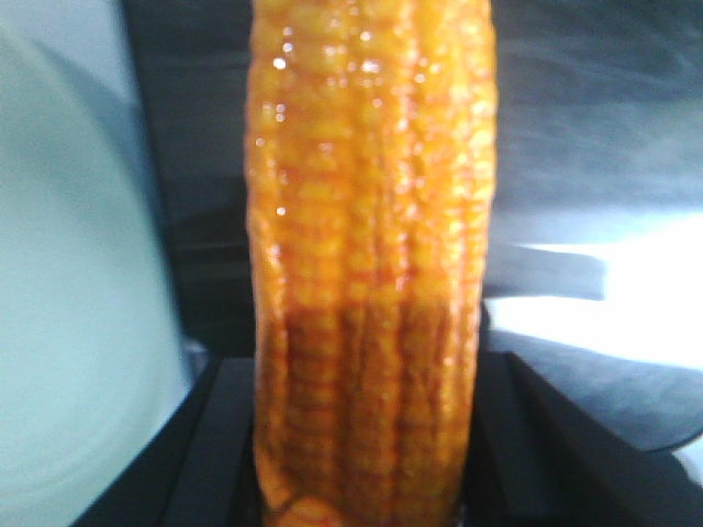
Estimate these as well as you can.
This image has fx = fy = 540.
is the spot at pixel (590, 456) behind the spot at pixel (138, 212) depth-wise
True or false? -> false
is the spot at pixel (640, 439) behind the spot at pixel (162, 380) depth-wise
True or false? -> false
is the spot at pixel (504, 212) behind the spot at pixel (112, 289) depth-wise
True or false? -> false
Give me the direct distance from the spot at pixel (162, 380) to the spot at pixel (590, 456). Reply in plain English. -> Around 13.7 cm, point to point.
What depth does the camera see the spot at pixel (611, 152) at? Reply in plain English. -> 12.2 cm or so.
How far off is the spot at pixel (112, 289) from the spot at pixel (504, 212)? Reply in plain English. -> Around 12.4 cm.
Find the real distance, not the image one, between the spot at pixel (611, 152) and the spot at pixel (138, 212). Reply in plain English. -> Looks like 12.9 cm.
